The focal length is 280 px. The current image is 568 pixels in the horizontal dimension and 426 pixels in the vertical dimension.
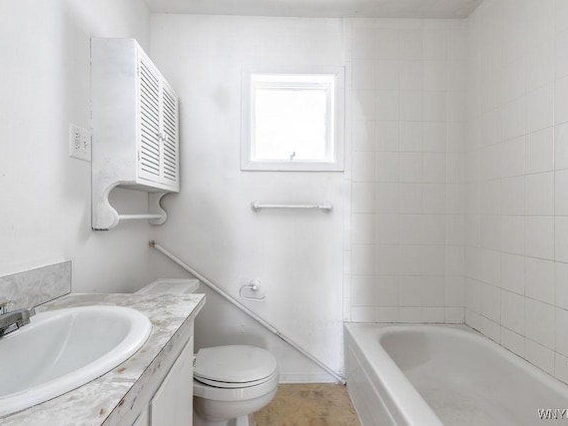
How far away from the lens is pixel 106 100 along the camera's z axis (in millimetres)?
1133

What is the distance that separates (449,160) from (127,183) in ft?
6.01

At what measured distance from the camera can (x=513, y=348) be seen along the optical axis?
1.45m

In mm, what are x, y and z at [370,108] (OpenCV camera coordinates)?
(542, -658, 1793)

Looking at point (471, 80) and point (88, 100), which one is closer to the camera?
point (88, 100)

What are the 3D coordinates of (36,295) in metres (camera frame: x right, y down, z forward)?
(-0.77, 0.26, 0.86)

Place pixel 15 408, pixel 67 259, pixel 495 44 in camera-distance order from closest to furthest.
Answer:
pixel 15 408 < pixel 67 259 < pixel 495 44

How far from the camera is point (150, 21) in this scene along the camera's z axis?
5.62 ft

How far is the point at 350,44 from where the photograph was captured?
178cm

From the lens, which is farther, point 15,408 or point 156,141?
point 156,141

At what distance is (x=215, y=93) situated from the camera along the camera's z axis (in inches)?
68.8

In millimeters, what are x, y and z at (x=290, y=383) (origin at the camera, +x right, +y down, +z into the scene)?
(41, 1066, 1769)

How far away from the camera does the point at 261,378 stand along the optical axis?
1.24 m

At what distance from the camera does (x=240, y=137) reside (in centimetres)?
176

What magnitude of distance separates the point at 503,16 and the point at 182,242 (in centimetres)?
219

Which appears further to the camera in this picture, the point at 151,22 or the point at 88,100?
the point at 151,22

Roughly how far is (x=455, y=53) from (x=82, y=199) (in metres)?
2.23

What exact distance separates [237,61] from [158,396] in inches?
69.2

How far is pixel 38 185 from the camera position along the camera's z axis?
34.8 inches

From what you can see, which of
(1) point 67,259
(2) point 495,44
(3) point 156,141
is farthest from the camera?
(2) point 495,44

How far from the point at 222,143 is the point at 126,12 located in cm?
80

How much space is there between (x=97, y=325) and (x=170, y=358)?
239 millimetres

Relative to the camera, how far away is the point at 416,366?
1.68m
